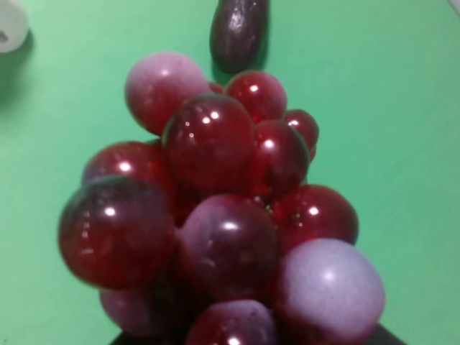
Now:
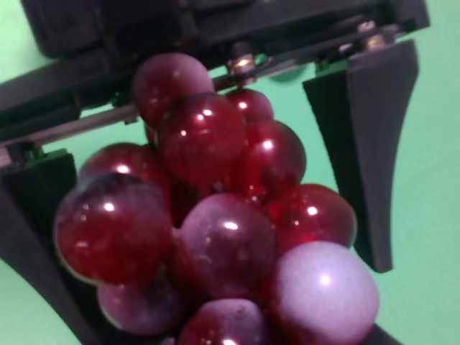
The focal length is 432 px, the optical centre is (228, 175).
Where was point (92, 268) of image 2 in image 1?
on the gripper
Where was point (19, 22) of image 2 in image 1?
out of view
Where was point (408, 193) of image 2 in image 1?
[380, 190]
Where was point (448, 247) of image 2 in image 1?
[428, 240]
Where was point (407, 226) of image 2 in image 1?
[383, 223]
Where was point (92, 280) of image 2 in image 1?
on the gripper
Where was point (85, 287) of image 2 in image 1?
on the gripper
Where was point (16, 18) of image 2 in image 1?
out of view
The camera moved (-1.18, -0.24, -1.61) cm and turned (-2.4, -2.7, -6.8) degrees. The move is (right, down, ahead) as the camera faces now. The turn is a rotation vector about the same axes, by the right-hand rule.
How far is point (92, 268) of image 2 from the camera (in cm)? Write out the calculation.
Match in image 1: it moves with the camera, so can't triangulate
Depth ≈ 8.9 cm
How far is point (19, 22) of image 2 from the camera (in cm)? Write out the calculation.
Match in image 1: out of view, so can't triangulate
Depth ≈ 35.5 cm
